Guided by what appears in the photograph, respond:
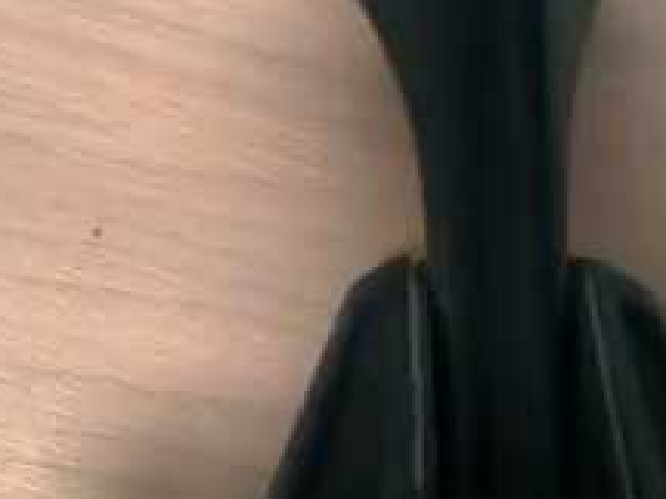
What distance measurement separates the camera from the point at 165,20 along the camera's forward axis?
7.65 inches

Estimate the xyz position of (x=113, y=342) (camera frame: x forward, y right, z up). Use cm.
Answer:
(16.4, -3.4, -1.5)

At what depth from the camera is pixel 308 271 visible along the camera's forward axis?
16.8cm

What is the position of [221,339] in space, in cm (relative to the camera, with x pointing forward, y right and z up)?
(16.3, -1.7, -1.5)

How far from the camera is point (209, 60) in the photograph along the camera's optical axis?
189 millimetres

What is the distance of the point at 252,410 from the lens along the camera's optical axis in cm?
15.6

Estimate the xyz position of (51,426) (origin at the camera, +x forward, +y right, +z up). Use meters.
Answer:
(0.158, -0.043, -0.027)

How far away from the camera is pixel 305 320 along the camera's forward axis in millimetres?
163

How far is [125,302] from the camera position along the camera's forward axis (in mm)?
167

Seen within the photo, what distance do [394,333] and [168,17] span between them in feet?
0.334

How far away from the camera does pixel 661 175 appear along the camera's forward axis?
0.573 ft

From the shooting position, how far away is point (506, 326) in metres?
0.114

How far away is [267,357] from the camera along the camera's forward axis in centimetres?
16.0
